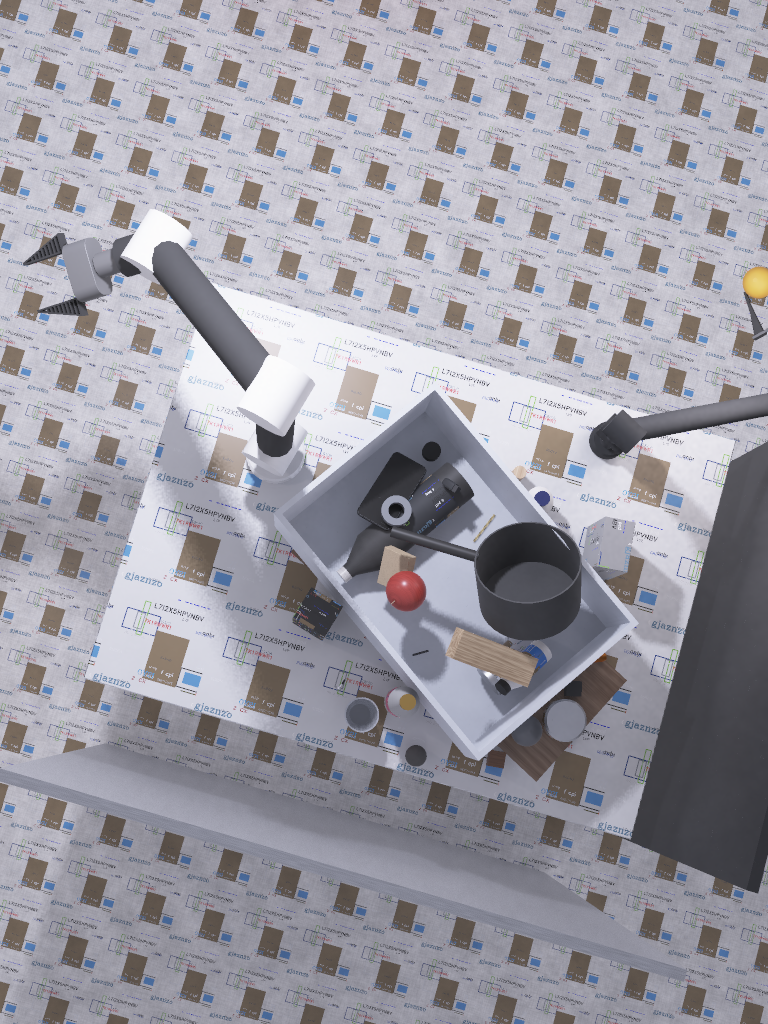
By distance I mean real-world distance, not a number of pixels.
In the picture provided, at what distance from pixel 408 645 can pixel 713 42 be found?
6.871ft

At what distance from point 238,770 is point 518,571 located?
3.958 ft

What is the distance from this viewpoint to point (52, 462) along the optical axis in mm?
3858

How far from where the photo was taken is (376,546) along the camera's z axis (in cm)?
294.4

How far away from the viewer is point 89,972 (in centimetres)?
370.6

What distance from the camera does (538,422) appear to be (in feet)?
10.133

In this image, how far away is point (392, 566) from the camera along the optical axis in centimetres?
292.6

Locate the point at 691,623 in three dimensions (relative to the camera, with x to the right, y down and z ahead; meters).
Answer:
(0.671, 0.243, 3.260)

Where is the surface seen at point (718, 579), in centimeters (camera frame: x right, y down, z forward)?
(70.4, 14.2, 314.5)

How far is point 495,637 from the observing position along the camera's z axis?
9.923ft

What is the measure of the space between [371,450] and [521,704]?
0.585m

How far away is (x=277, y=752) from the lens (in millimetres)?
3801

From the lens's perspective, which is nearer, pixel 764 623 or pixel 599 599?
pixel 764 623

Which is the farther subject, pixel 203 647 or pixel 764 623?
pixel 203 647

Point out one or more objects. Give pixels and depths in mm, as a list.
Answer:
- bottle (402, 702): 2770 mm
- phone (390, 484): 2975 mm

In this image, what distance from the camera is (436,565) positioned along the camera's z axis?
3035 mm

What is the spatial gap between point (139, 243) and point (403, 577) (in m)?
0.791

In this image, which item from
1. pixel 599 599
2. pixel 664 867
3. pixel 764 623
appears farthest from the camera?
pixel 664 867
